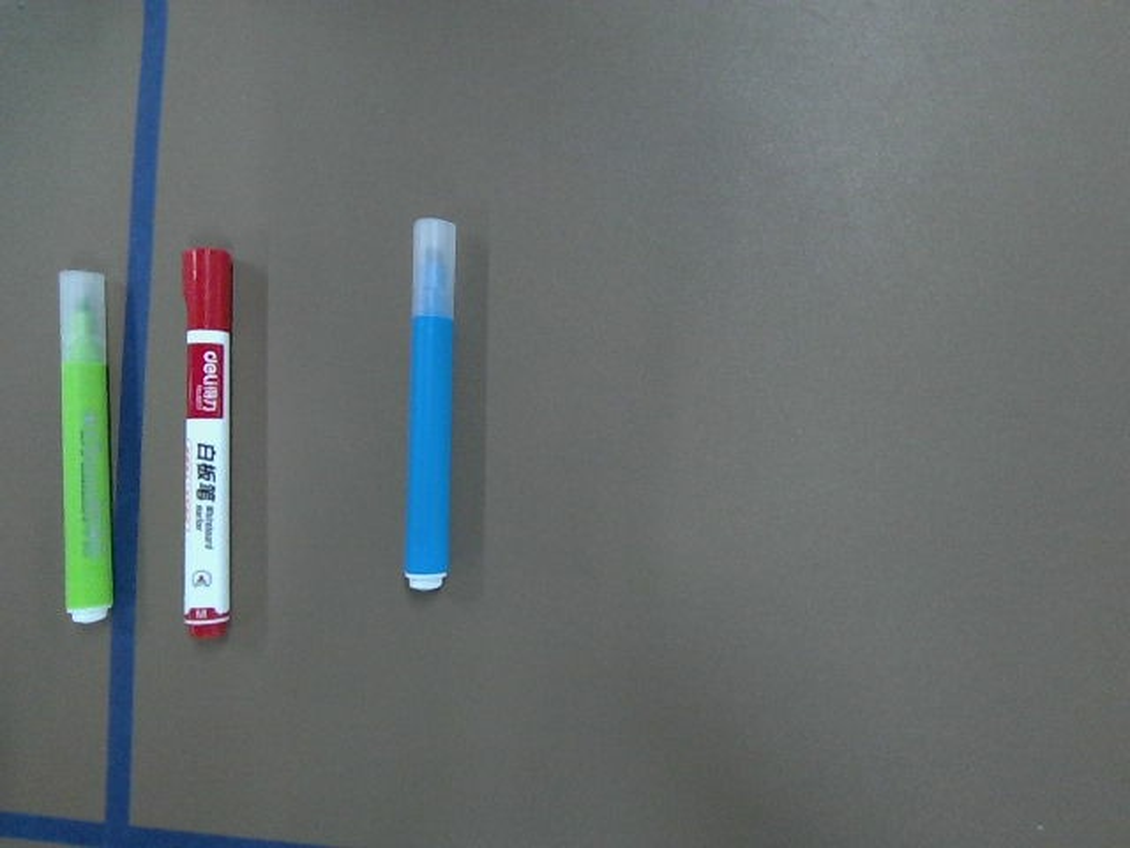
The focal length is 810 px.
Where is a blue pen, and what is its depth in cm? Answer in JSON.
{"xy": [433, 237], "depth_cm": 29.5}
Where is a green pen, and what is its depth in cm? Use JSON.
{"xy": [80, 287], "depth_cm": 31.0}
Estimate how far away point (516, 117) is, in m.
0.305
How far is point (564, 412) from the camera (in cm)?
29.9
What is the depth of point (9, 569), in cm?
32.2
